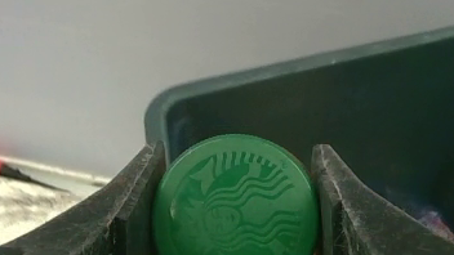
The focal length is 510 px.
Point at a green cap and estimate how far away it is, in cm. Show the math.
Position in the image: (234, 206)
Opposite edges: (154, 222), (317, 222)
Size in pixels = 317 - 154 = 163 px
Real size ≈ 3.7 cm
Distance = focal length · real size / size in pixels = 510 · 3.7 / 163 = 11.6 cm
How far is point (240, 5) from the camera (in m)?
0.421
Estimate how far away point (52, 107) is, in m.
0.586
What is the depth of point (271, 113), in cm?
29.8
